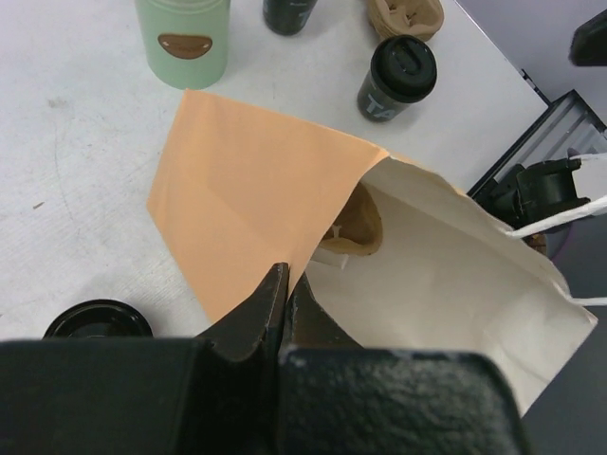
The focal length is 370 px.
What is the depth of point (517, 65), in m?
0.679
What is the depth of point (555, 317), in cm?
24.9
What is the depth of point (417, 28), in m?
0.529
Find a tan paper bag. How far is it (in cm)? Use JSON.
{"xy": [253, 182], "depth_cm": 18.3}
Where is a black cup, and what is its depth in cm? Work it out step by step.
Location: (401, 76)
Edges: (384, 121), (416, 38)
Apparent size = sqrt((416 - 384)^2 + (121 - 38)^2) = 89 px
Real size: about 11.1 cm
Depth = focal length * real size / apparent size = 370 * 11.1 / 89 = 46.1 cm
